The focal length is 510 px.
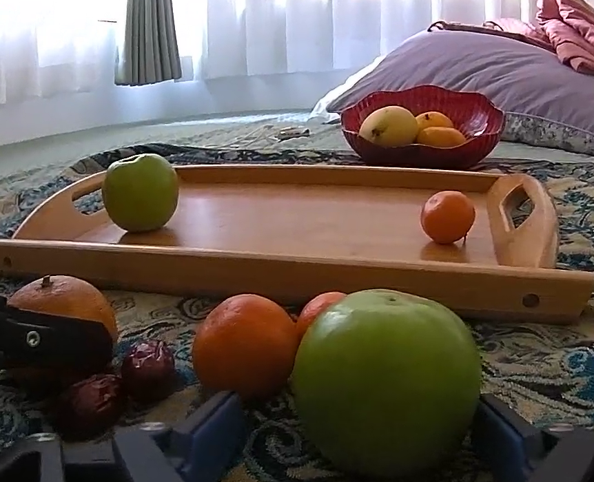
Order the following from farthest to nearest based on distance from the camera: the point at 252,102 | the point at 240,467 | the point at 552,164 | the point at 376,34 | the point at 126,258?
the point at 252,102 → the point at 376,34 → the point at 552,164 → the point at 126,258 → the point at 240,467

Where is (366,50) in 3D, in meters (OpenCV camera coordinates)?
(0.229, -0.664, 1.692)

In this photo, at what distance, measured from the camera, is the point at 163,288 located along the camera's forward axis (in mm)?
273

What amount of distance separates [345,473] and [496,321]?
0.394 feet

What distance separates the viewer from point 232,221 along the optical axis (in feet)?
1.246

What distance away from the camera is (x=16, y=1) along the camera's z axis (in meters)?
1.269

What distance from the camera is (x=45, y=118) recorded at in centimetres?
151.7

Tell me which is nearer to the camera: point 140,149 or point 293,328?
point 293,328

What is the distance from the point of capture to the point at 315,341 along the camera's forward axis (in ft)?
0.472

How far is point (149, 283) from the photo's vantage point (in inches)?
10.81

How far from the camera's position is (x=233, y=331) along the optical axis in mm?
173

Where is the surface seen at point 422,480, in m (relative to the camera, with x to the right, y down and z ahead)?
(0.035, 0.069, 0.133)

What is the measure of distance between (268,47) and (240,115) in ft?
0.945

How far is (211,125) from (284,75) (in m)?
0.555

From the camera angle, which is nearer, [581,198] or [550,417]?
[550,417]

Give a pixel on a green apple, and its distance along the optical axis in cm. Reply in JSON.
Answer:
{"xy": [385, 380], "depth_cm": 12.7}

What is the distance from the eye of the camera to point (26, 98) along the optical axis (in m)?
1.390

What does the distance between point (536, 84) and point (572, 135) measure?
5.65 inches
